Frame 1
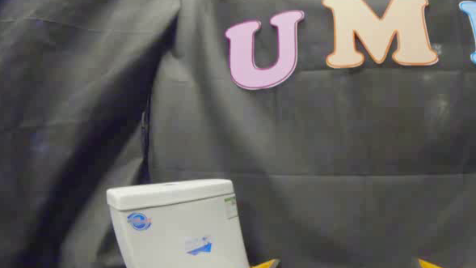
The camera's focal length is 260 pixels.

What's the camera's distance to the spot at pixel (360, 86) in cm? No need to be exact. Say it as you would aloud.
Seventy-three centimetres
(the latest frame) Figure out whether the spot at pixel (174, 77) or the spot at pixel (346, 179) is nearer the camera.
The spot at pixel (346, 179)
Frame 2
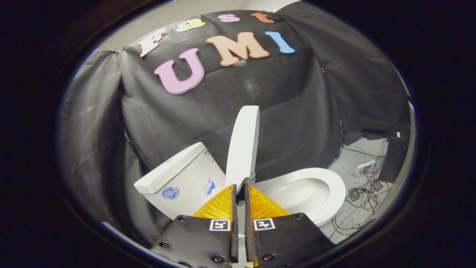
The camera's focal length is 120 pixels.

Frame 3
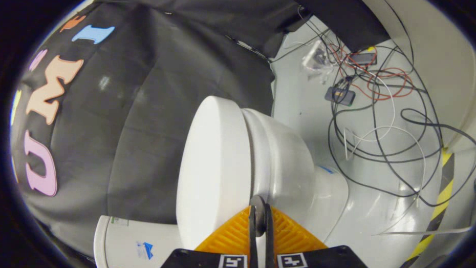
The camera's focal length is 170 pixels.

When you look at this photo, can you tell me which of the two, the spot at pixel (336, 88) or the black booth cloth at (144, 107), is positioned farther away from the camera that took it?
The black booth cloth at (144, 107)
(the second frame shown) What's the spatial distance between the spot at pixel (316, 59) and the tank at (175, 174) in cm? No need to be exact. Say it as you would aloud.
One hundred thirty-seven centimetres
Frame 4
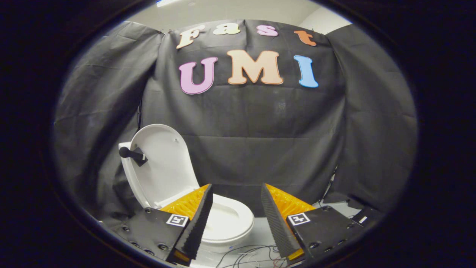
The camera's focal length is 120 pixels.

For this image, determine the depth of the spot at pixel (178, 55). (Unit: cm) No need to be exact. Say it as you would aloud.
Seventy-three centimetres
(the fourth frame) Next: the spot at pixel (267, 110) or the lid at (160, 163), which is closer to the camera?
The lid at (160, 163)
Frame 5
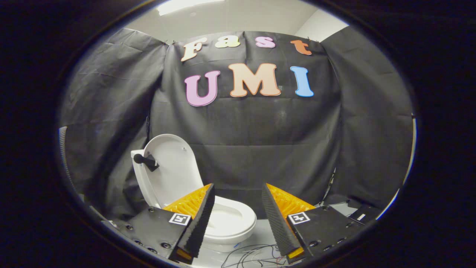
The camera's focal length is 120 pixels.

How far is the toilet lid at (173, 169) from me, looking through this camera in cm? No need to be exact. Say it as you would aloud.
Fifty-six centimetres
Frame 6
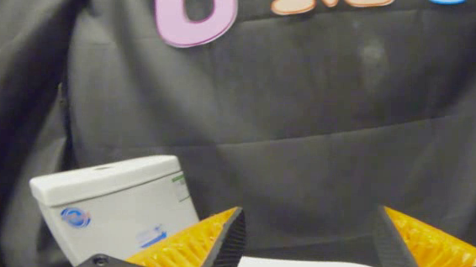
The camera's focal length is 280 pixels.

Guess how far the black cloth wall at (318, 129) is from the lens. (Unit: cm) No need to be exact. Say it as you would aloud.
Seventy-one centimetres
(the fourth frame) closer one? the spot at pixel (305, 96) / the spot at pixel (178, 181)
The spot at pixel (178, 181)
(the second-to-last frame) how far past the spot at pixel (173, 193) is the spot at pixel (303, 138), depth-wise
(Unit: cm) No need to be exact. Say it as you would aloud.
Thirty-one centimetres
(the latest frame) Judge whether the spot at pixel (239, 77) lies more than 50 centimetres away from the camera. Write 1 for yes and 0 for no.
1
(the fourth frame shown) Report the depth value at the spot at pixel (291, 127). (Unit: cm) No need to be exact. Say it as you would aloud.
Seventy-six centimetres
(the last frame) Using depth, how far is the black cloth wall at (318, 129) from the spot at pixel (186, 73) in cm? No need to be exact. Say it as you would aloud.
Forty-one centimetres
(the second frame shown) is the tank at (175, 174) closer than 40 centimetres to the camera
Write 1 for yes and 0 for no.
1
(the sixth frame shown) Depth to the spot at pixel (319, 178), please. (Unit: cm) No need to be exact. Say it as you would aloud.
Seventy-three centimetres
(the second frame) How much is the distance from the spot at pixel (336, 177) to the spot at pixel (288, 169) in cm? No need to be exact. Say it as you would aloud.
Fifty-two centimetres
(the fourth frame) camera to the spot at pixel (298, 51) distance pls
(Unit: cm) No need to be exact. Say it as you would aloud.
Sixty-five centimetres
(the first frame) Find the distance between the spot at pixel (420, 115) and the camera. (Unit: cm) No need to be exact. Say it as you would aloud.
Sixty-five centimetres
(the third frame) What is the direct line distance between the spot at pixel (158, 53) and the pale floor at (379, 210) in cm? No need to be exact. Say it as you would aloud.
One hundred fourteen centimetres
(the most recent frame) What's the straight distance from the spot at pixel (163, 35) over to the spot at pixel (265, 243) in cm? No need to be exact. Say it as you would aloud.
Seventy-seven centimetres
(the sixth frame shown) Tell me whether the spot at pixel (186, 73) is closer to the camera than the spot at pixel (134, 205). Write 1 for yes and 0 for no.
0
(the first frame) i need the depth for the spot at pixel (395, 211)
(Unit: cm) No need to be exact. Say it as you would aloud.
Sixty-seven centimetres
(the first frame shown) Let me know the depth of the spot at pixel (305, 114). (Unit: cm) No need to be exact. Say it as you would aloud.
Eighty-two centimetres
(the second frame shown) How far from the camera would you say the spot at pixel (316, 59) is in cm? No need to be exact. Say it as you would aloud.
Seventy-one centimetres
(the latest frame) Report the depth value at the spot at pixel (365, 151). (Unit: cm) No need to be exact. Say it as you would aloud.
Seventy centimetres
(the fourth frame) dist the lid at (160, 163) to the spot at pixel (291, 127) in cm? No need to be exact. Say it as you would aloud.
Eighty centimetres
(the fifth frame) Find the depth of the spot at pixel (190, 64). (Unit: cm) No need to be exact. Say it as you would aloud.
Seventy-nine centimetres
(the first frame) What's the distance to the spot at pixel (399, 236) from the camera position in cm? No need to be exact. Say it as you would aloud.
Sixty-six centimetres
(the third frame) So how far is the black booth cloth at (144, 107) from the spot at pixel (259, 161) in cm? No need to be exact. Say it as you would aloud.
Sixty-seven centimetres
